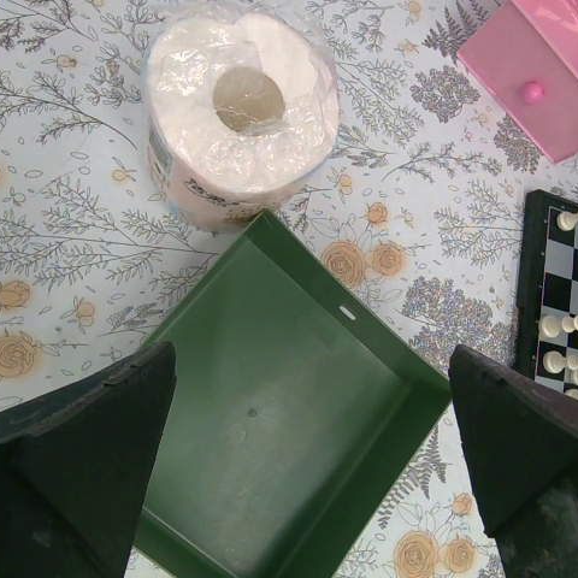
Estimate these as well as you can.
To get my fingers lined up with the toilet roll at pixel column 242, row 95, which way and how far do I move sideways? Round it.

It's 4cm to the left.

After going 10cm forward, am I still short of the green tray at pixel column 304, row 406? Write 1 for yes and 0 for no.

0

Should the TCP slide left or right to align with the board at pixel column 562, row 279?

I'd say right.

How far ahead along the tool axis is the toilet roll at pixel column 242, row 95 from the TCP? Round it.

17cm ahead.

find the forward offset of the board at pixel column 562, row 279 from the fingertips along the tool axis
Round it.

21cm along the approach axis.

